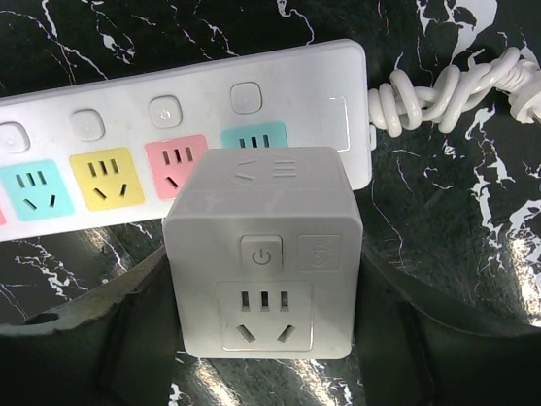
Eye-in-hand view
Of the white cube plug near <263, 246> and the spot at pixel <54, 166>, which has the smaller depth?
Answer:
the white cube plug near <263, 246>
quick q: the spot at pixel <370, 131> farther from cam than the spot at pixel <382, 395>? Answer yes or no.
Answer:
yes
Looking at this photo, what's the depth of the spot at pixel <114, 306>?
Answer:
85 mm
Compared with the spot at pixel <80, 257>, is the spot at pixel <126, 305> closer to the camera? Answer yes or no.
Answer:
yes
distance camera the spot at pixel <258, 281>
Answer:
118 mm
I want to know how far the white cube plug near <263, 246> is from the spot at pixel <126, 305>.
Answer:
42 mm
